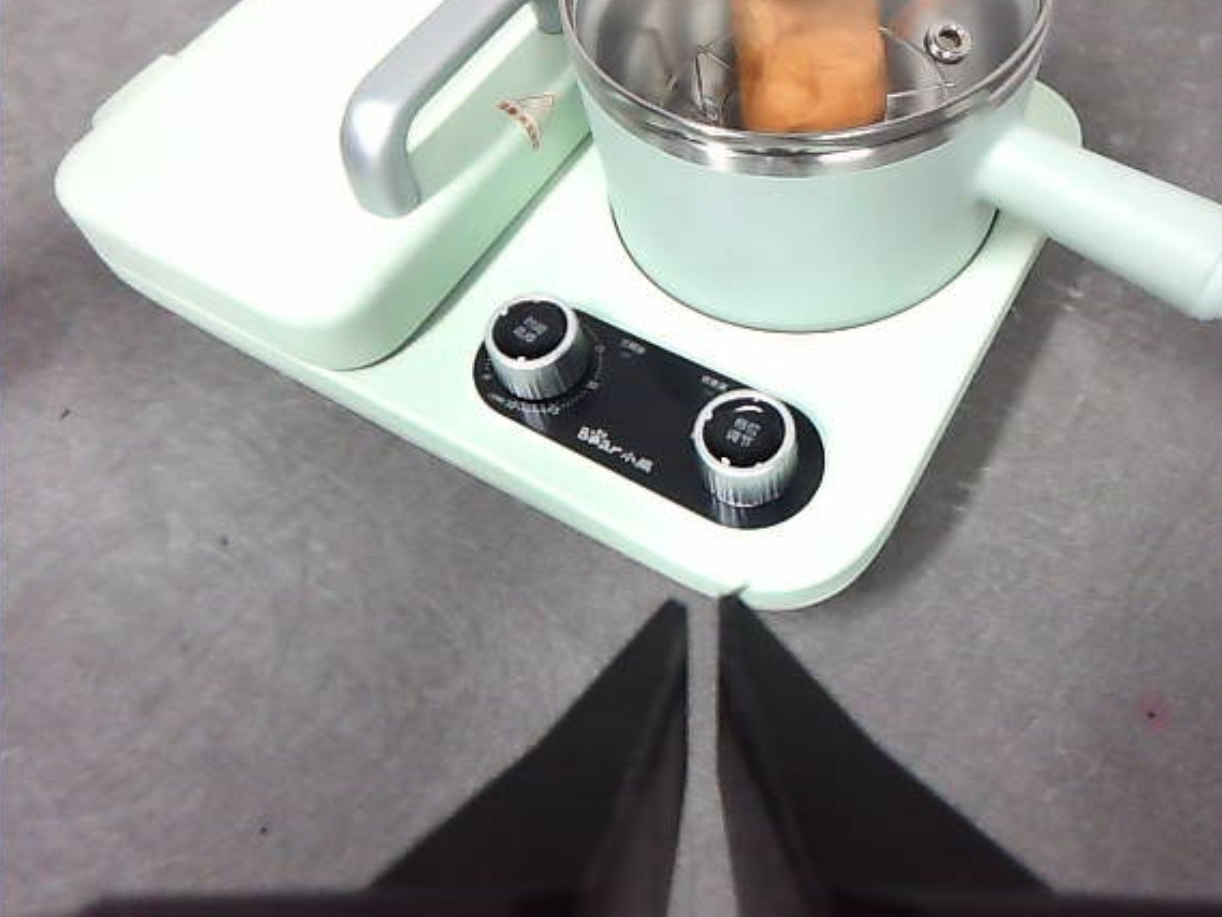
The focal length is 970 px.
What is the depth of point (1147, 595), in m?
0.34
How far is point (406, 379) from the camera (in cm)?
35.4
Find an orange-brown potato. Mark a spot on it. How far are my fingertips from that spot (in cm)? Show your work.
Where the fingertips would meet: at (706, 631), depth ≈ 12.3 cm
Orange-brown potato: at (806, 35), depth ≈ 31.0 cm
Ahead = object depth − fingertip depth = 31.0 − 12.3 = 18.7 cm
Right of the fingertips ≈ 3.3 cm
Down from the fingertips ≈ -14.6 cm
Straight-line distance = √(ahead² + right² + down²) = √(18.7² + 3.3² + (-14.6)²) = 24.0 cm
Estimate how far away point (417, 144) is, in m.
0.35
